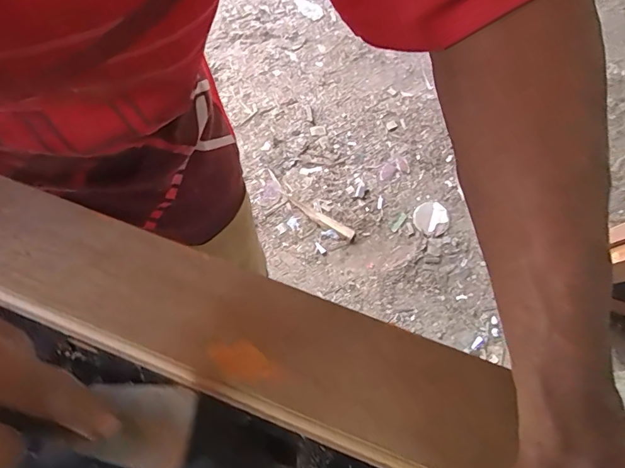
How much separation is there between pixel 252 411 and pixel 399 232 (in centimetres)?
100.4

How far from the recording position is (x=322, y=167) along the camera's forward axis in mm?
1281

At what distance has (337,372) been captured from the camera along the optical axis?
266mm

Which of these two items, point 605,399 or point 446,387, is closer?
point 605,399

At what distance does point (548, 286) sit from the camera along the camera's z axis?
0.207m

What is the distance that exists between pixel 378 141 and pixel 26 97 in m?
1.128

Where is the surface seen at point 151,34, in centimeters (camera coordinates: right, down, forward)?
(-8.1, -10.1, 22.2)

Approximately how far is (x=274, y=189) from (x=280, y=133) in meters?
0.179

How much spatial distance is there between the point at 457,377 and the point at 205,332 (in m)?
0.154

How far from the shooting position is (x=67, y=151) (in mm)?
334

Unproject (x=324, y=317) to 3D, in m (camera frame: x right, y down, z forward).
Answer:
(0.007, 0.052, 0.276)

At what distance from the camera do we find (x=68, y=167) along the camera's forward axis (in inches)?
15.39

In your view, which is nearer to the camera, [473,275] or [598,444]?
[598,444]

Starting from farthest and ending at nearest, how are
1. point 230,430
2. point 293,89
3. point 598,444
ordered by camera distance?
1. point 293,89
2. point 230,430
3. point 598,444

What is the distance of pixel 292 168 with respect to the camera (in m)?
1.292

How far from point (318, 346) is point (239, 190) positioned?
327 millimetres

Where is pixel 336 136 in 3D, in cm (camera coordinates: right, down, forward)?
(7.3, -29.1, 131.4)

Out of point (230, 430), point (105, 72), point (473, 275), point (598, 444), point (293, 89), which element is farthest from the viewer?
point (293, 89)

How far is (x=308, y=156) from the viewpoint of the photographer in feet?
4.247

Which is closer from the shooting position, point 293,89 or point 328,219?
point 328,219

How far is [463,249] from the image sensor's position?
1.193m

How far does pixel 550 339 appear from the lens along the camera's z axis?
0.683 ft

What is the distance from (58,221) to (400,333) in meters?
0.241
